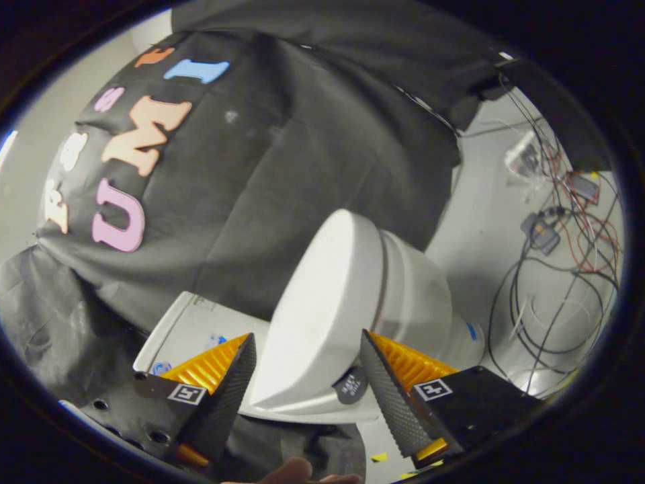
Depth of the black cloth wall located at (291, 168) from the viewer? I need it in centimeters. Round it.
69 cm.
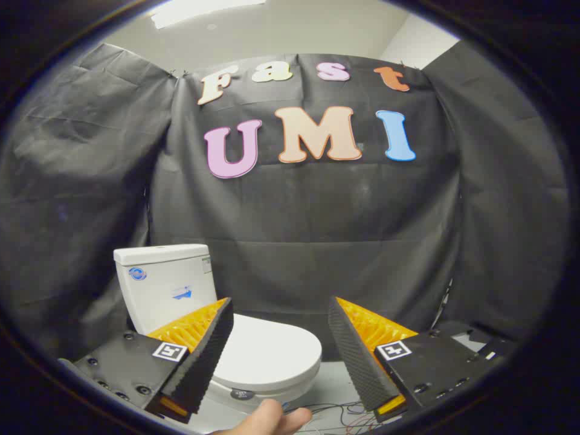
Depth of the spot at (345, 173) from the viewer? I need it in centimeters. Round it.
77 cm.
